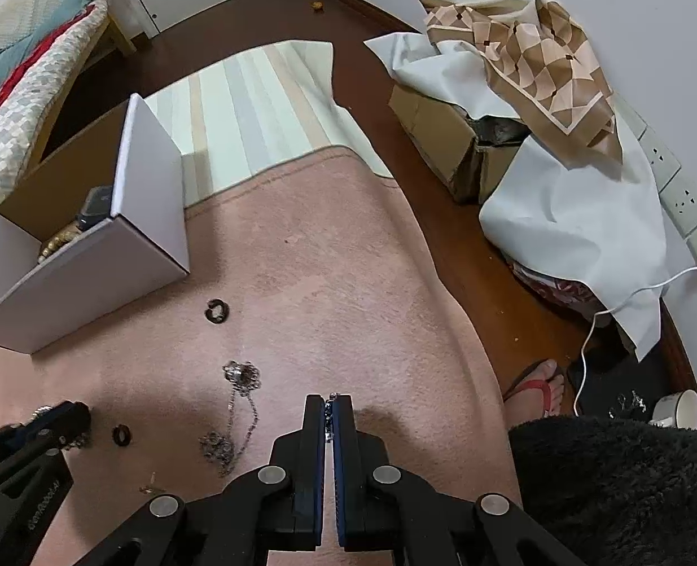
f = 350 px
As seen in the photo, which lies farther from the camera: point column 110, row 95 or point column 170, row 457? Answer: Point column 110, row 95
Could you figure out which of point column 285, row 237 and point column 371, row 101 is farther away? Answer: Point column 371, row 101
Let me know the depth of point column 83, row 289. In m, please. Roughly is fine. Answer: 0.16 m
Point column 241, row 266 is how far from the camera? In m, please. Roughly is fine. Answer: 0.19 m
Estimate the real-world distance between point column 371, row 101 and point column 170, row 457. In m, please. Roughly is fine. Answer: 0.98 m
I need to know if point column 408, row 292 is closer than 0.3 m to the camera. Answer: Yes
